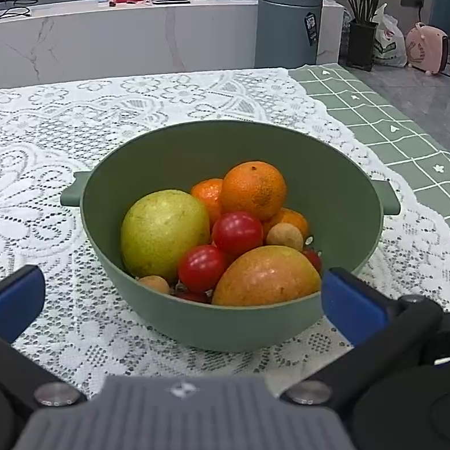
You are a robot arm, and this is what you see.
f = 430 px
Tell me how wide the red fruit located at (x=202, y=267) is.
Roughly 27 mm.
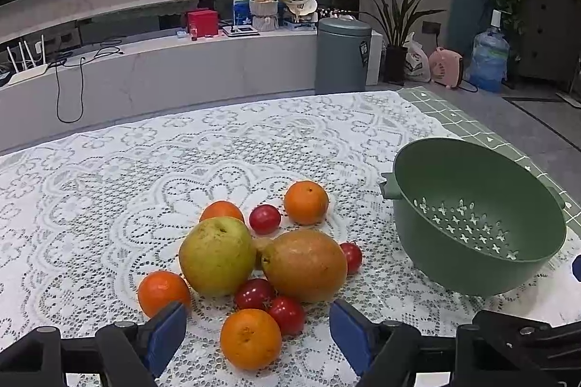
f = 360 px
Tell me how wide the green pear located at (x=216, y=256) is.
Roughly 65 mm.
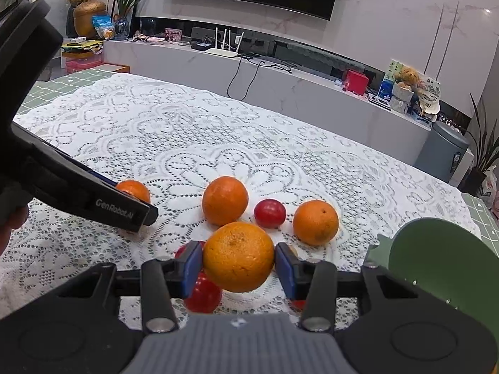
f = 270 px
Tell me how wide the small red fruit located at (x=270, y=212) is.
Roughly 32 mm.
